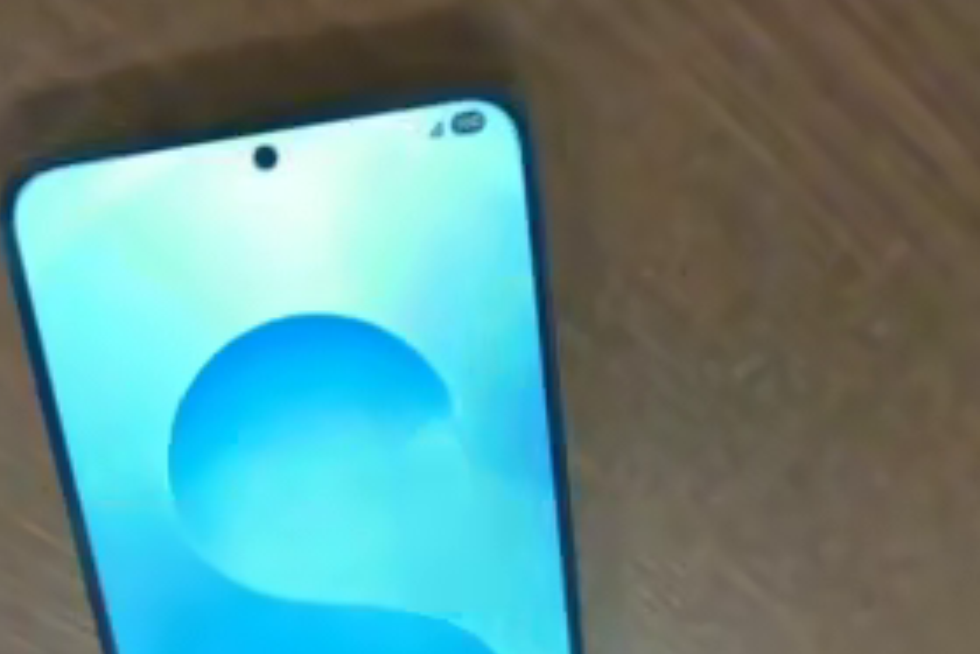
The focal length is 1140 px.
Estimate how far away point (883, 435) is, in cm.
19.4
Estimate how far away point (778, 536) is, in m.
0.197
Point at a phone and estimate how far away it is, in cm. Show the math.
Pixel: (274, 278)
Edge pixels: (96, 611), (569, 534)
Size in pixels = sqrt((569 - 96)^2 + (611 - 534)^2) = 479 px
True size: about 7.5 cm
Distance = focal length * true size / size in pixels = 1140 * 7.5 / 479 = 17.8 cm
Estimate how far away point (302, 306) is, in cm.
16.4
